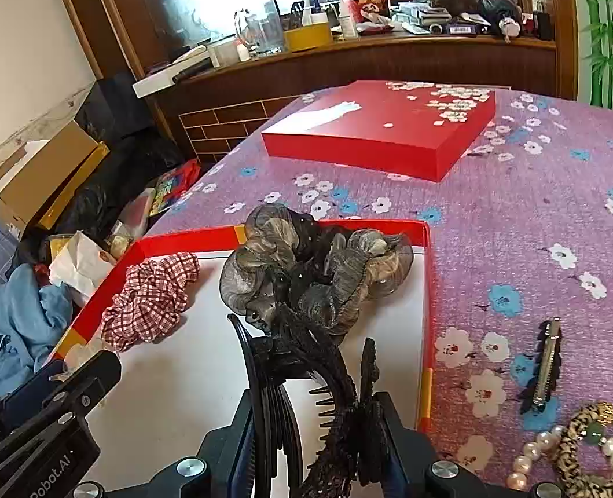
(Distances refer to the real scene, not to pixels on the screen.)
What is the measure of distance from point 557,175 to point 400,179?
6.59 inches

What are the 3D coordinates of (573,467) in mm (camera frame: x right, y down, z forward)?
(119, 89, 100)

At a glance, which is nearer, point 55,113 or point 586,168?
point 586,168

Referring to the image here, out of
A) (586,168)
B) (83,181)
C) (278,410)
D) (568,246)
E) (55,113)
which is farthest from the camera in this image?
(55,113)

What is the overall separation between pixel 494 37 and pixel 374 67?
0.268 meters

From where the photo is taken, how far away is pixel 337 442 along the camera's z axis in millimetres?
99

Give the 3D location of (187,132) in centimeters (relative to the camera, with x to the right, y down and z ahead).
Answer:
(-40.4, -41.2, 113.1)

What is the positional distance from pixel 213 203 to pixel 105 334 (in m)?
0.206

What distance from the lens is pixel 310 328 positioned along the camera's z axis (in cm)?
12.2

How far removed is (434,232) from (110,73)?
1414mm

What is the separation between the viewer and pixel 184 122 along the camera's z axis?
1.103 meters

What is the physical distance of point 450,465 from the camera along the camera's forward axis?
6.7cm

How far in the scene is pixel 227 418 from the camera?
6.89 inches

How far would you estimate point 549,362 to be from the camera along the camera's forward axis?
154 mm

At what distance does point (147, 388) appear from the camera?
0.206 metres

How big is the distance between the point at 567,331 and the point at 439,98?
345 millimetres

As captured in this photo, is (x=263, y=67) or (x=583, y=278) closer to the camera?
(x=583, y=278)

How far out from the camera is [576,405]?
13.4 cm

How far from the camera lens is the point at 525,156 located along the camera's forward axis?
330 millimetres

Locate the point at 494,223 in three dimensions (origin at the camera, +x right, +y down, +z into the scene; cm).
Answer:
(15.1, -2.6, 25.9)

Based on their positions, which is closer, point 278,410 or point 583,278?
point 278,410

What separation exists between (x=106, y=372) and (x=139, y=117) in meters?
1.217

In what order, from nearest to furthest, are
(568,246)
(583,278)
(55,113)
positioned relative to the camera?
1. (583,278)
2. (568,246)
3. (55,113)
